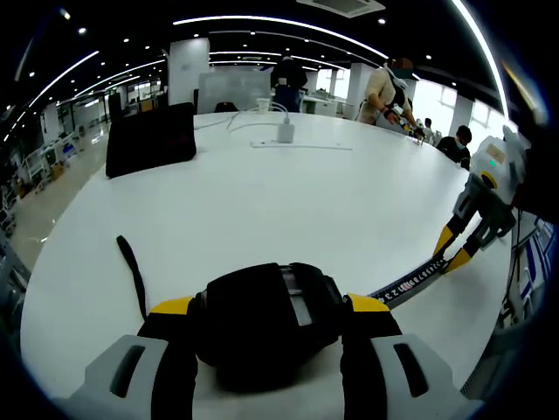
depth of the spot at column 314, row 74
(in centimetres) It's about 506 centimetres away.
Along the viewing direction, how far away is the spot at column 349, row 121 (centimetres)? Around 107 centimetres.
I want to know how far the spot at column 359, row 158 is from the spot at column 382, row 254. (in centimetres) About 35 centimetres, straight-line.
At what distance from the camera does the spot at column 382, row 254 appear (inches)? Somewhere near 8 inches.
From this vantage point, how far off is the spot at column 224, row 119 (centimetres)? Roughly 74 centimetres.
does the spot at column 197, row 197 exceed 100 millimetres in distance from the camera yes
